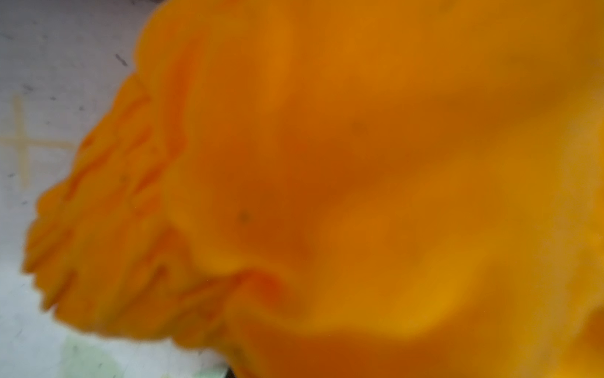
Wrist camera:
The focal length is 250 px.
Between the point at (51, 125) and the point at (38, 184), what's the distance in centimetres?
2.3 centimeters
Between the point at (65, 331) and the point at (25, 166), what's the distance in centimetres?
7.4 centimeters
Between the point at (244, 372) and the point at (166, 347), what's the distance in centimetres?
8.8 centimeters
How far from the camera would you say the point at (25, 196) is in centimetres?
8.7 centimeters
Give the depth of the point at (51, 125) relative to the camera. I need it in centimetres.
8.3 centimeters
